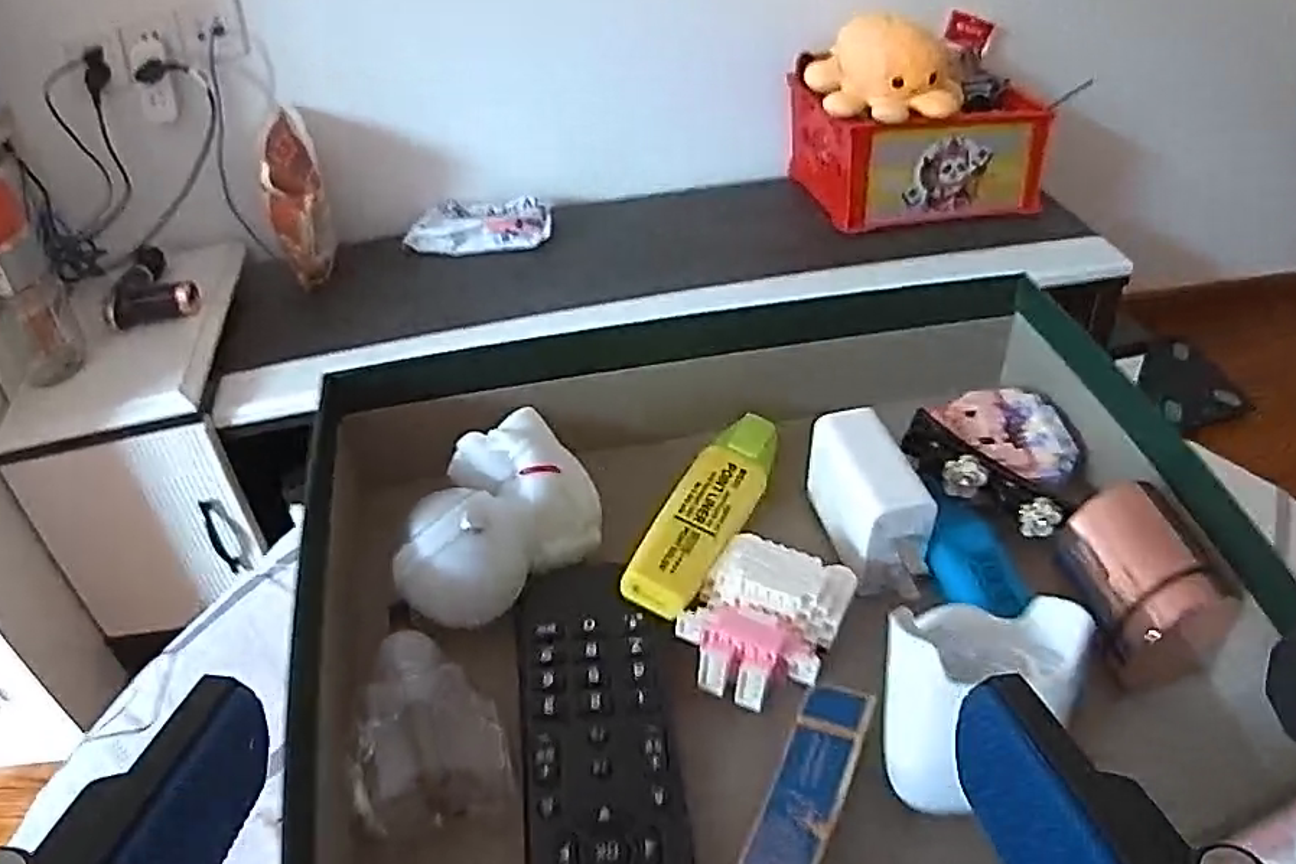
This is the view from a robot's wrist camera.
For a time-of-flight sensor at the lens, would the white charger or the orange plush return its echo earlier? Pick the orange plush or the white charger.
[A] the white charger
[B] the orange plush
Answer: A
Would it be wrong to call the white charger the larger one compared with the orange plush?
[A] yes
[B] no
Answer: A
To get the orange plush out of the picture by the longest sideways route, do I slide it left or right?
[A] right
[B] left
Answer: B
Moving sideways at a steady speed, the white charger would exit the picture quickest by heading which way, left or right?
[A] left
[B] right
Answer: B
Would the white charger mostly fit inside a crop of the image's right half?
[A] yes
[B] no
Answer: A
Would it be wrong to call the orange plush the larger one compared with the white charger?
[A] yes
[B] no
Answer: B
